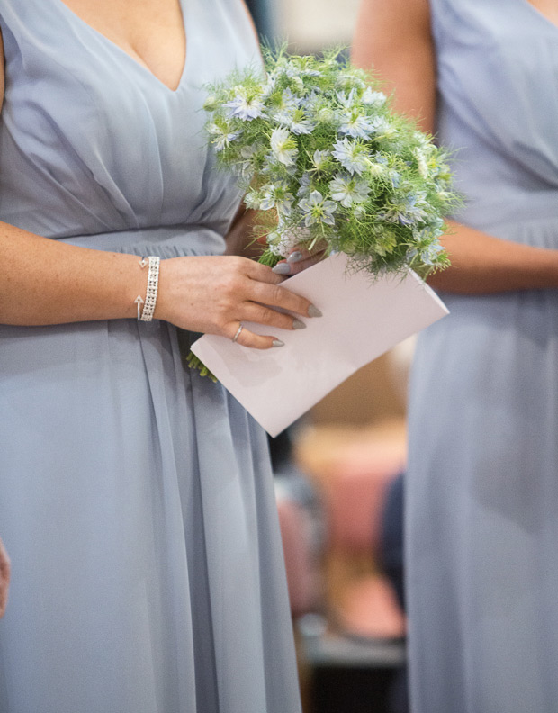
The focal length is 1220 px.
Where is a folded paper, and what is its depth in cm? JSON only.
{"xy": [321, 340], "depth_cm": 119.0}
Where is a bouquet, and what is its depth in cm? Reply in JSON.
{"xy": [331, 164], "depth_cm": 105.1}
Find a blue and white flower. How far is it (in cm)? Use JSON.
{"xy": [407, 209], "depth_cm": 105.6}
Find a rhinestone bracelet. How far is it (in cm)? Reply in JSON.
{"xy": [150, 288], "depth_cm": 114.7}
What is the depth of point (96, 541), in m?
1.13
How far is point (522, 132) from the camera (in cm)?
137.8
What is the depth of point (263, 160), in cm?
109.1
